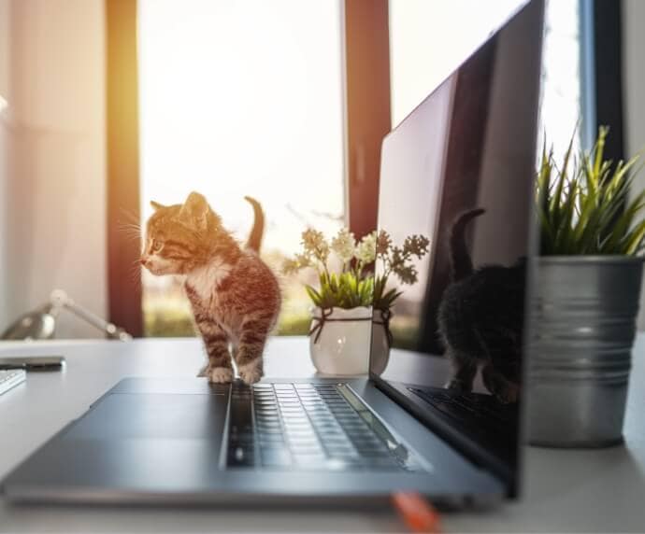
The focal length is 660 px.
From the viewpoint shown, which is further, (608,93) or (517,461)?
(608,93)

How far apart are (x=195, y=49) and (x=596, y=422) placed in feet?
7.16

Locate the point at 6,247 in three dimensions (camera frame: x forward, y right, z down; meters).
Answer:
(2.27, -1.09, -0.07)

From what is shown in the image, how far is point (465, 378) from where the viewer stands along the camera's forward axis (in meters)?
0.51

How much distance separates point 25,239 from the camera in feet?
7.59

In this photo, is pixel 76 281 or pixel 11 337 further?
pixel 76 281

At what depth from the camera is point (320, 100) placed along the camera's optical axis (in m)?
2.42

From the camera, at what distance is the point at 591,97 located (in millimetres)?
2496

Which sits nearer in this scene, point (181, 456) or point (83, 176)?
point (181, 456)

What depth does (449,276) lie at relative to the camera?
555 mm

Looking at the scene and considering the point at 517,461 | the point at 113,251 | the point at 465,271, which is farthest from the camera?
the point at 113,251

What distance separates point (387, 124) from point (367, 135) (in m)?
0.09

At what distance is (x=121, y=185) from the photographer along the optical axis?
2295 millimetres

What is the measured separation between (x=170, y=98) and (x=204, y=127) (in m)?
0.16

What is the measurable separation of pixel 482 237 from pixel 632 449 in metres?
0.22

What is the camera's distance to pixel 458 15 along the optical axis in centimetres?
241

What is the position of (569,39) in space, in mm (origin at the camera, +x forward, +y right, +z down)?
(2527, 950, -875)

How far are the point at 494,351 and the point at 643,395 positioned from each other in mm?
409

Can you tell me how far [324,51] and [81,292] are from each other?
1239 mm

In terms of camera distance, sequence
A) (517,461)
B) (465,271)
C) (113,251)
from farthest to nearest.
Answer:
(113,251) > (465,271) > (517,461)

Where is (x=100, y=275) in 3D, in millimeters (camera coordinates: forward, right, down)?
(2332, -787, 31)

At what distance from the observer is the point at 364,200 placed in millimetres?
2334

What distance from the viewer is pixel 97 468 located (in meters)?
0.41
